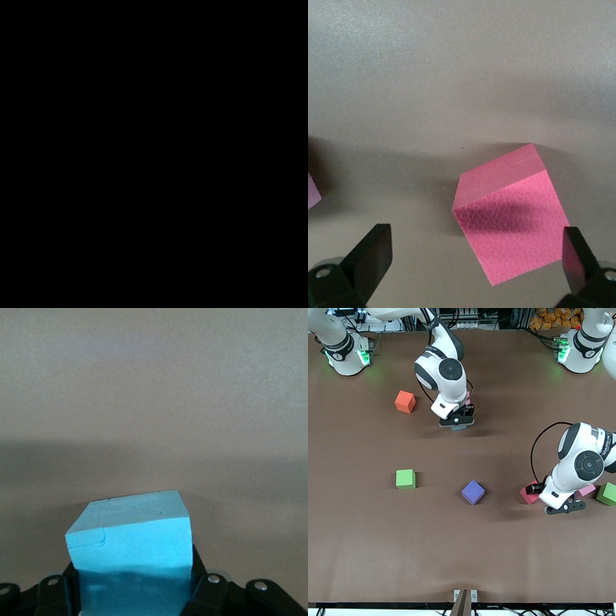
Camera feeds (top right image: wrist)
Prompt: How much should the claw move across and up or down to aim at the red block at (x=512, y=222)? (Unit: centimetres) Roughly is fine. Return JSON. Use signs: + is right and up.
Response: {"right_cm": 2, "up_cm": 1}

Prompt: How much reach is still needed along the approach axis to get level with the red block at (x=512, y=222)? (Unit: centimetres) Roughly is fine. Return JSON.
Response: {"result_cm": 1}

